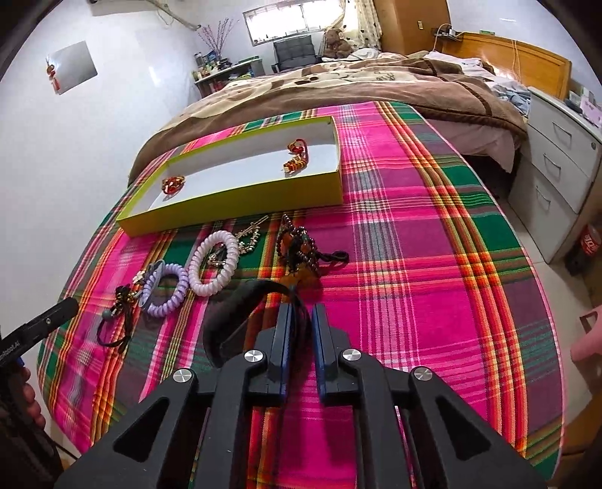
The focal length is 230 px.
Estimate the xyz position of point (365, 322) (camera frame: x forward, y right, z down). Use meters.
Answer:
(0.126, 0.038, 0.040)

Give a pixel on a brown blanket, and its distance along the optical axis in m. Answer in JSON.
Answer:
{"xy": [339, 87], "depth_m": 0.720}

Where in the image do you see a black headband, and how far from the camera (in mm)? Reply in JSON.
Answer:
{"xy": [233, 305], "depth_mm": 125}

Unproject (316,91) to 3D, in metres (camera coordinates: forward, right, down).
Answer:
(0.719, 0.064, -0.604)

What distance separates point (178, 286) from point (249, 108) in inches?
31.69

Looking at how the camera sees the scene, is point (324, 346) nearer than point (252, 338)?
Yes

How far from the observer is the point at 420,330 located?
0.371 ft

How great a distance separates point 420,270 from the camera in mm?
137

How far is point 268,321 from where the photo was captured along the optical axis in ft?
0.459

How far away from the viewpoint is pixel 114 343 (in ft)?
0.472

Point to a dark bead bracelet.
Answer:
[297,245]

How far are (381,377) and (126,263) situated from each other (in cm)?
28.0

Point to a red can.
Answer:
[589, 241]

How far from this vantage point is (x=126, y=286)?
0.182m

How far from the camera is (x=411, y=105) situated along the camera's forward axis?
0.561m

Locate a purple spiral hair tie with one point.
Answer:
(169, 290)

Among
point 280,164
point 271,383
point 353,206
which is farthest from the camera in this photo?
point 280,164

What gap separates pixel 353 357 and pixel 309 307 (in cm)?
6.5

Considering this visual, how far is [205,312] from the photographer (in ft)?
0.505

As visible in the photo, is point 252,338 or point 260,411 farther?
point 252,338

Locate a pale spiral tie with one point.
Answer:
(215, 263)

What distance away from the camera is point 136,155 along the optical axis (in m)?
1.366

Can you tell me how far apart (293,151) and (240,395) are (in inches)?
10.74
